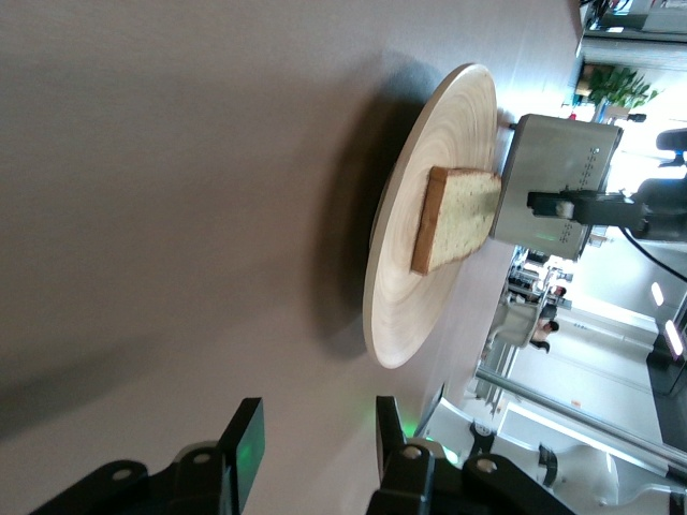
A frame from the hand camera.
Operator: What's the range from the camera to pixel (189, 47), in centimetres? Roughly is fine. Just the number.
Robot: 17
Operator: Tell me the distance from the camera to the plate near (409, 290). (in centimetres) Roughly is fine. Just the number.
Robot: 47
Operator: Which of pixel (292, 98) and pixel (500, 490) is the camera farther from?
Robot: pixel (292, 98)
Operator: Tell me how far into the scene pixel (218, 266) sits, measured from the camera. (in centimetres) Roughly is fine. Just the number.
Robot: 23
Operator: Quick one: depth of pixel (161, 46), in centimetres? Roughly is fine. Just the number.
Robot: 16
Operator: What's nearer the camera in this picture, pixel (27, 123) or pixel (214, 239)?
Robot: pixel (27, 123)
